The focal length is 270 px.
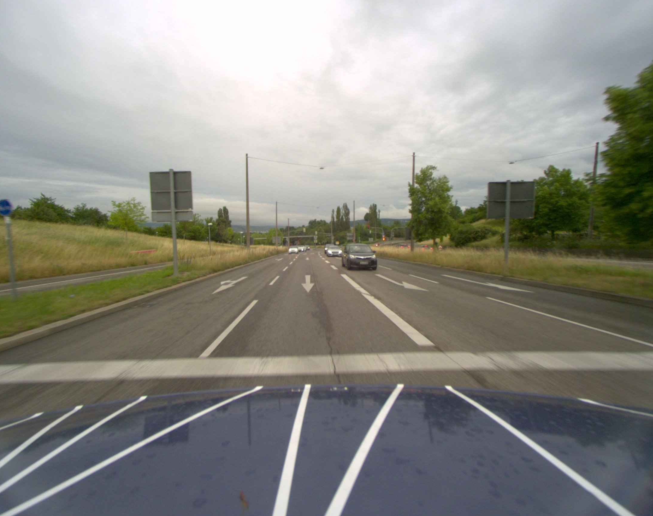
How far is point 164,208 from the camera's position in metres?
12.3

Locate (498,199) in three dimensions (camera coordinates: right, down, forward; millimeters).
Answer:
(8347, -2887, 13916)

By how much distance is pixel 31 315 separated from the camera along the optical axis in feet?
19.5

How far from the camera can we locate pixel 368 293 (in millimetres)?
9334

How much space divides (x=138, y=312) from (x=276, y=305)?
3663 mm

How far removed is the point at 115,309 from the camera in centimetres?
672

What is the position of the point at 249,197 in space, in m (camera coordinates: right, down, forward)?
(-9.00, -6.97, 30.59)

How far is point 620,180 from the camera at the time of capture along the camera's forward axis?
28.7 feet

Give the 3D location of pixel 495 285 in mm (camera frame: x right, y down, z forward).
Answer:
(6810, 1106, 11725)

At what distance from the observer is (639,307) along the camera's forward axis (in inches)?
295

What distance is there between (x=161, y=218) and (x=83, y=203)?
3124 inches

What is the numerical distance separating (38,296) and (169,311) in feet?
15.5

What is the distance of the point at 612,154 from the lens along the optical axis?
931cm

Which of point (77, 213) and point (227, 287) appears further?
point (77, 213)

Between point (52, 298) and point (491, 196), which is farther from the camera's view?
point (491, 196)

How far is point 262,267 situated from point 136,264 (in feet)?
28.3

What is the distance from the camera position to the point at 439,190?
23547 mm

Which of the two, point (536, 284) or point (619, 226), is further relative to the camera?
point (536, 284)

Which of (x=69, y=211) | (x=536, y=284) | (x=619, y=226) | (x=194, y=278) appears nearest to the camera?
(x=619, y=226)

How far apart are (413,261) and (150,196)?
1953 centimetres

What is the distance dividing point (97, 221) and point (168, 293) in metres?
83.5

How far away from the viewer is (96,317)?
5994 mm

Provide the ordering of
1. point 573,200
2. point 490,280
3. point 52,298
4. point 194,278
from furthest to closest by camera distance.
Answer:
1. point 573,200
2. point 490,280
3. point 194,278
4. point 52,298
